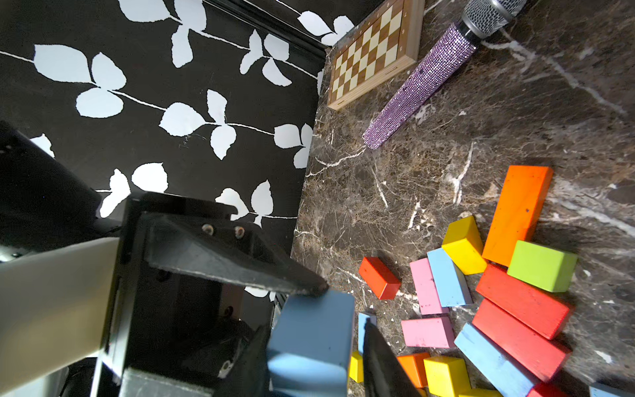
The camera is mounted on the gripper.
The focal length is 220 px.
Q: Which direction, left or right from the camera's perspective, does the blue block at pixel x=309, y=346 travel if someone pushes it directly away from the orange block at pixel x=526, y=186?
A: left
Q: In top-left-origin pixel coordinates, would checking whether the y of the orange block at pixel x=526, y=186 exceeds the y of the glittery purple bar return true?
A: yes
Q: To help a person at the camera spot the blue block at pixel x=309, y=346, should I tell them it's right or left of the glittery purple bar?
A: left
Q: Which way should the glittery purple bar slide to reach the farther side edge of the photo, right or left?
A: left
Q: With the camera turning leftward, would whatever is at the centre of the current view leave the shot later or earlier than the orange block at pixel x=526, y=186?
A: later
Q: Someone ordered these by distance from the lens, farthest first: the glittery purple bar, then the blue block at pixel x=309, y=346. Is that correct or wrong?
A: correct
